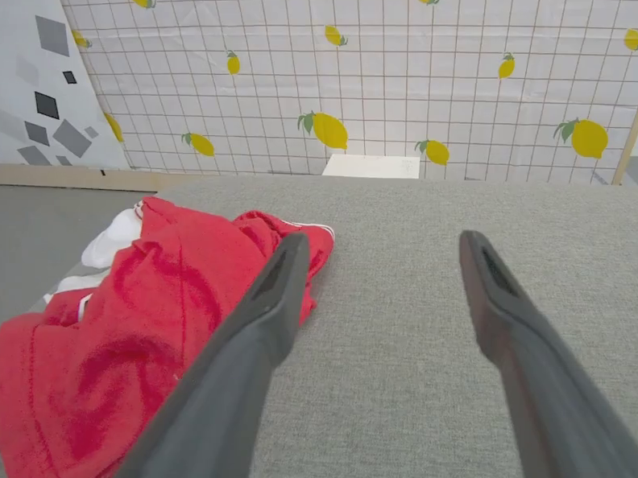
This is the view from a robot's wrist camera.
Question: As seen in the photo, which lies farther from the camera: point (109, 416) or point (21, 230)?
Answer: point (21, 230)

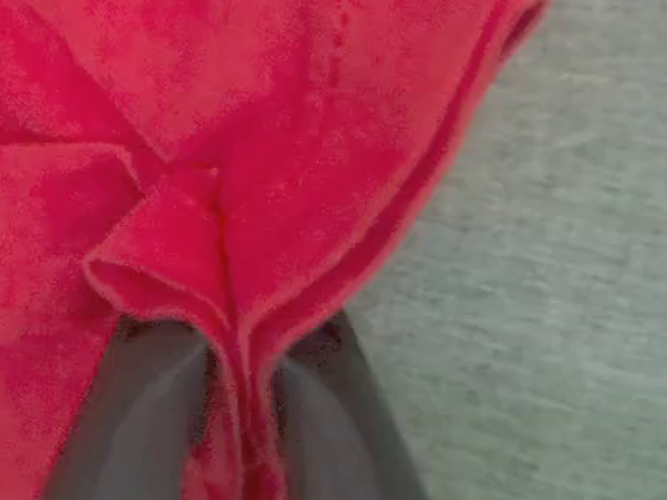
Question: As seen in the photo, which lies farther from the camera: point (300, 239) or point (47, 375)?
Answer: point (47, 375)

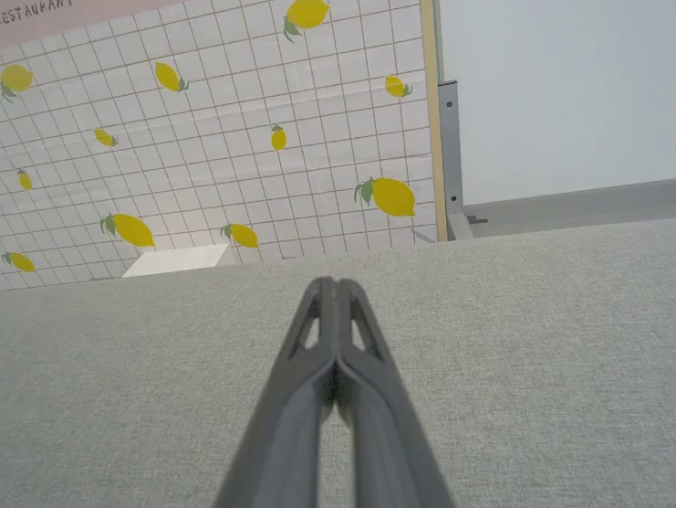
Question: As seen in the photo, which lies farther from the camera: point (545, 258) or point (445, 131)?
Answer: point (445, 131)

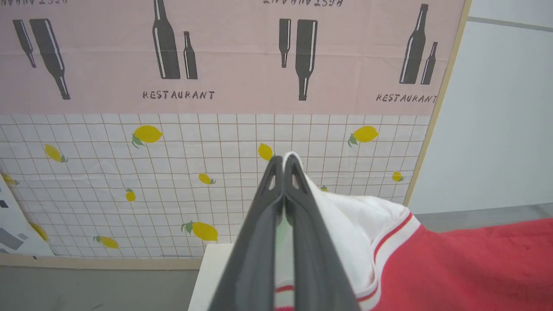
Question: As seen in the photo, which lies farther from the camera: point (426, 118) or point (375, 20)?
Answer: point (426, 118)

